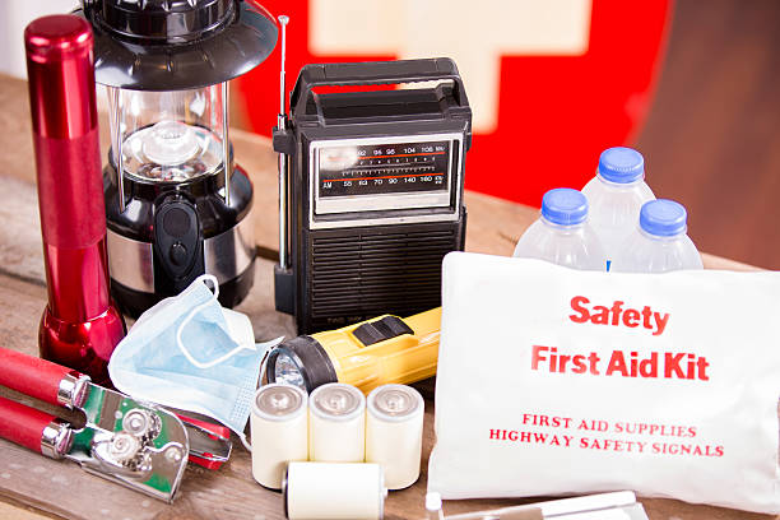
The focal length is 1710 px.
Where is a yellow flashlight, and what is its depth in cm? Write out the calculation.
Position in the image: (361, 353)
Edges: (268, 368), (437, 340)
Size in the image = sqrt((437 - 268)**2 + (368 - 340)**2) = 171 px
Physical size ~ 11.4 cm
Distance = focal length * physical size / size in the image = 1710 * 11.4 / 171 = 114.0 cm
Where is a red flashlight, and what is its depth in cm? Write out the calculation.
Position in the image: (70, 195)
Edges: (55, 17), (96, 381)
Size in the image = sqrt((96 - 55)**2 + (381 - 17)**2) = 366 px
Physical size ~ 23.2 cm
Distance = focal length * physical size / size in the image = 1710 * 23.2 / 366 = 108.4 cm
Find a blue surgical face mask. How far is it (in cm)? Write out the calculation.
Position in the image: (193, 357)
Edges: (122, 339), (259, 375)
Size in the image = sqrt((259 - 122)**2 + (375 - 339)**2) = 142 px
Physical size ~ 9.5 cm
Distance = focal length * physical size / size in the image = 1710 * 9.5 / 142 = 114.4 cm
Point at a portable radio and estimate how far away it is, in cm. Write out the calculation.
Position in the image: (368, 189)
Edges: (338, 324), (399, 61)
Size in the image = sqrt((399 - 338)**2 + (324 - 61)**2) = 270 px
Physical size ~ 18.2 cm
Distance = focal length * physical size / size in the image = 1710 * 18.2 / 270 = 115.3 cm
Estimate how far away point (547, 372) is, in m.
1.07
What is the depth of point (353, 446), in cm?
107.6
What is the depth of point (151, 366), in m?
1.15
